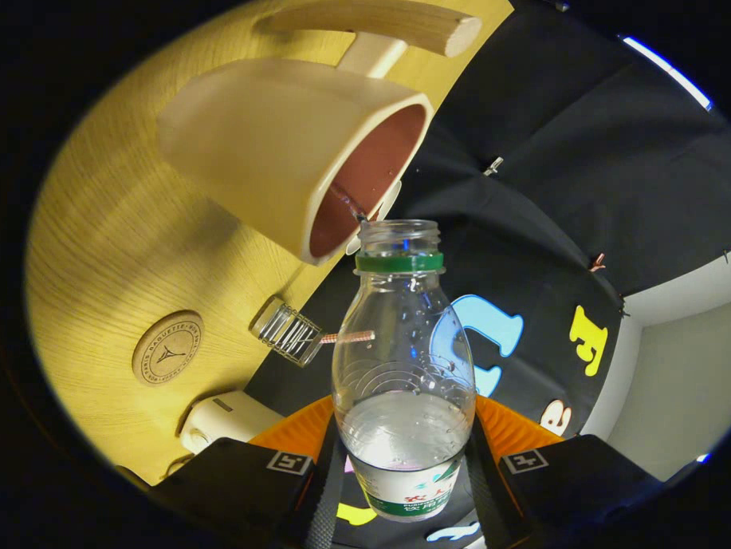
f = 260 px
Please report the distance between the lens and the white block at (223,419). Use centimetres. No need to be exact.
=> About 28 centimetres.
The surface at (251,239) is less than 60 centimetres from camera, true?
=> Yes.
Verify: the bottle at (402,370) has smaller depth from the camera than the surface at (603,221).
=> Yes.
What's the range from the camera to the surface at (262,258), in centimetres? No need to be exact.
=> About 32 centimetres.
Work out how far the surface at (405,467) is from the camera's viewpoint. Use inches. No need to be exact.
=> About 3 inches.
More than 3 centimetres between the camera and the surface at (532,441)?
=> Yes.
